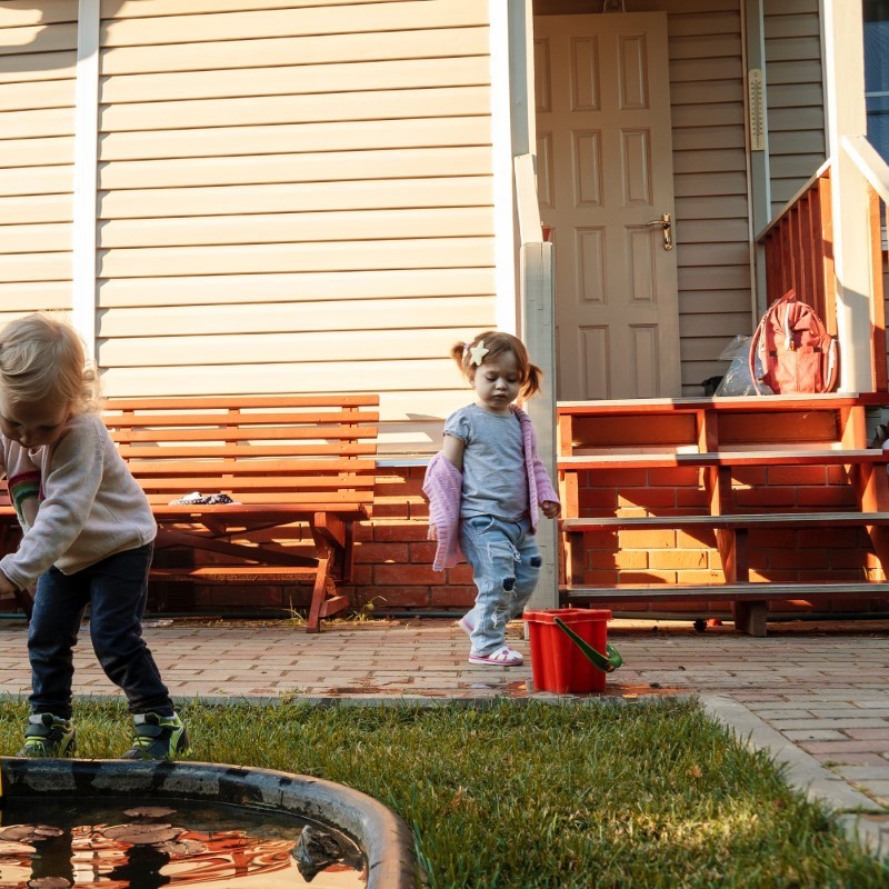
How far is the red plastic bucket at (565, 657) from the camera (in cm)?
352.1
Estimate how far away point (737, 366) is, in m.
6.309
